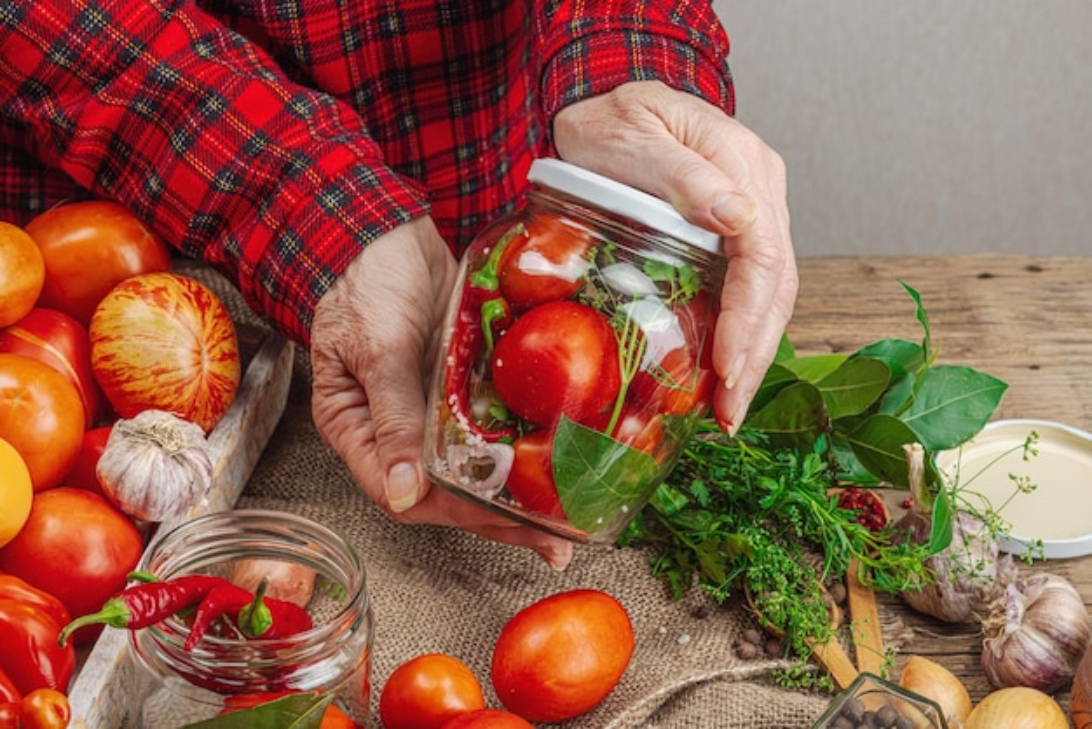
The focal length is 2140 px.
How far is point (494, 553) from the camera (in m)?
1.075
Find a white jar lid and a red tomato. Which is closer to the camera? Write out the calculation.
White jar lid: at (621, 201), depth ~ 85.7 cm
Red tomato: at (166, 349), depth ~ 101.5 cm
Depths: 85.7 < 101.5
Closer: white jar lid
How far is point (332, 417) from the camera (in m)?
1.059
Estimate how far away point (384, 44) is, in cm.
118.9
